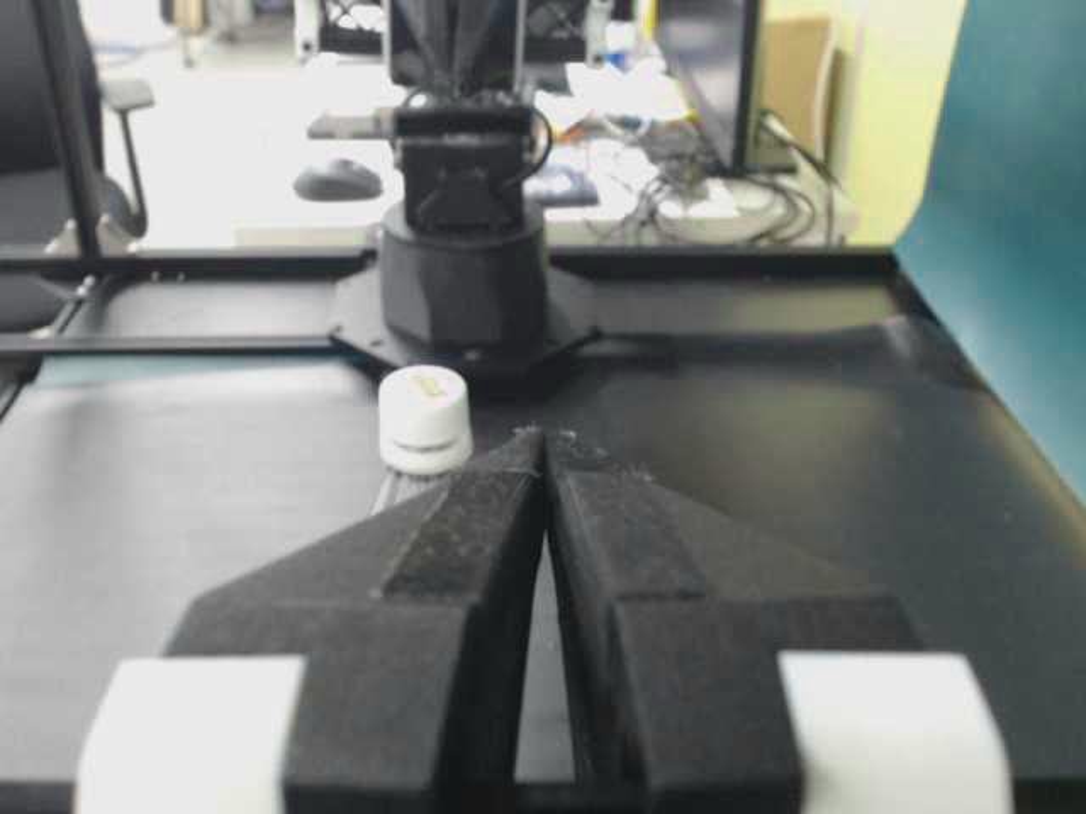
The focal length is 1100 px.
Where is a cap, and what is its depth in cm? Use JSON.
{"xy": [423, 412], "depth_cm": 37.4}
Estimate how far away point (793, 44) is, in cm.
219.2
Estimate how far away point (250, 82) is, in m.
3.648
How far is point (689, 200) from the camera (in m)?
1.172
